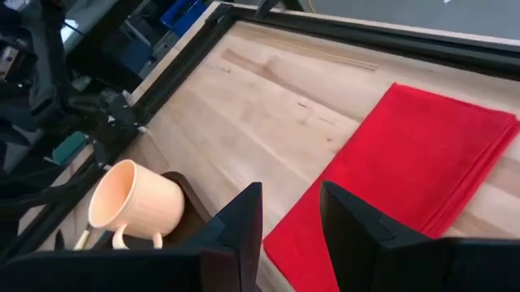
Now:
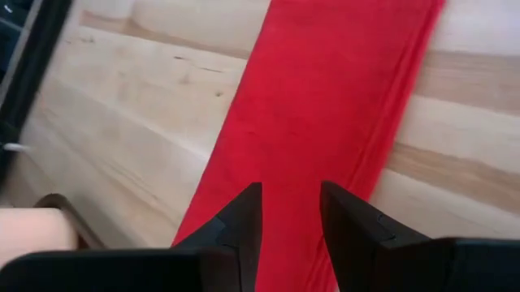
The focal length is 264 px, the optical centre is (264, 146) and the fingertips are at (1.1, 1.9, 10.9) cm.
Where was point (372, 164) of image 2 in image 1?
[442, 222]
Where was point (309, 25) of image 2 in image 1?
[414, 114]
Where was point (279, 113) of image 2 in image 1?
[377, 166]
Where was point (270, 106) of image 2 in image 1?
[370, 160]
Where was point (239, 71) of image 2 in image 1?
[350, 129]
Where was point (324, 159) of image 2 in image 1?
[406, 207]
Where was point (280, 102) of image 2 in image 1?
[380, 160]
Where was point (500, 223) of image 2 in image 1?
out of view
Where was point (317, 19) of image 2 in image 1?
[422, 112]
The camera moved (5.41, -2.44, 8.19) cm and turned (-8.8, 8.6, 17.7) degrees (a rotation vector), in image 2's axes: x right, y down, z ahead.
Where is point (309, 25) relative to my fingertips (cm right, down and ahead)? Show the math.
In image 1: (414, 114)
Lens distortion: small
Corrected for the turn = (414, 114) rotated by (8.8, -8.6, -17.7) degrees = (349, 38)
Shift in x = 349 − 309 = 40 px
Pixels from centre = 349 − 264 = 85 px
Depth = (focal length × move right − pixels from centre × move ahead) ÷ shift = (264 × 5.41 − 85 × 8.19) ÷ 40 = (1428.24 − 696.15) ÷ 40 = 732.09 ÷ 40 = 18.3 cm
Right of the camera = (x − centre x) × depth ÷ focal length = (309 − 264) × 18.3 ÷ 264 = 3.1 cm
Down from the camera = (y − centre y) × depth ÷ focal length = (25 − 146) × 18.3 ÷ 264 = -8.4 cm
Offset = (right, down, depth) − fingertips = (3.1, -8.4, 18.3) − (1.1, 1.9, 10.9) = (2.0, -10.3, 7.4) cm
Is that point where the fingertips would close? no
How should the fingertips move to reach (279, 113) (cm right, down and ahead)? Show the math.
In image 1: (377, 166)
Lens distortion: small
Corrected for the turn = (377, 166) rotated by (8.8, -8.6, -17.7) degrees = (329, 98)
Shift in x = 329 − 279 = 50 px
Pixels from centre = 329 − 264 = 65 px
Depth = (focal length × move right − pixels from centre × move ahead) ÷ shift = (264 × 5.41 − 65 × 8.19) ÷ 50 = (1428.24 − 532.35) ÷ 50 = 895.89 ÷ 50 = 17.9 cm
Right of the camera = (x − centre x) × depth ÷ focal length = (279 − 264) × 17.9 ÷ 264 = 1.0 cm
Down from the camera = (y − centre y) × depth ÷ focal length = (113 − 146) × 17.9 ÷ 264 = -2.2 cm
Offset = (right, down, depth) − fingertips = (1.0, -2.2, 17.9) − (1.1, 1.9, 10.9) = (-0.1, -4.1, 7.0) cm
Is that point where the fingertips would close? no
